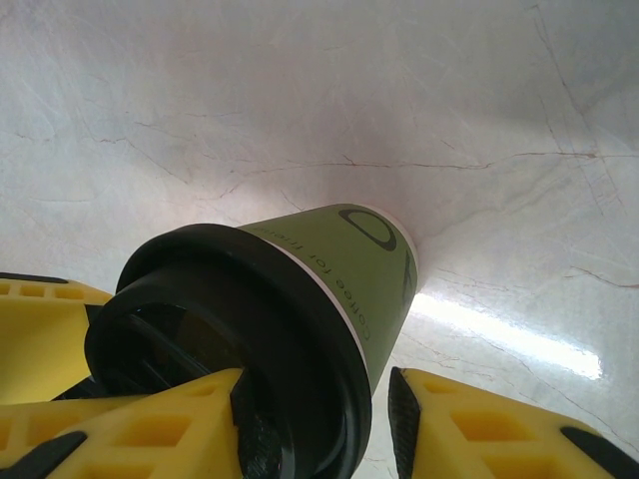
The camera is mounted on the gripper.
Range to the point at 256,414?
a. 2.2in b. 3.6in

b. 3.6in

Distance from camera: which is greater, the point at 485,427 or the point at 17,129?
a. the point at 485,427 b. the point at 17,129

b. the point at 17,129

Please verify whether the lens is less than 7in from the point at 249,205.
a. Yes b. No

b. No

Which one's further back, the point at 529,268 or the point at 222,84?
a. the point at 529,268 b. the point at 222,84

b. the point at 222,84

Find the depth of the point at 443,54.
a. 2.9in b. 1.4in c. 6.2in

c. 6.2in

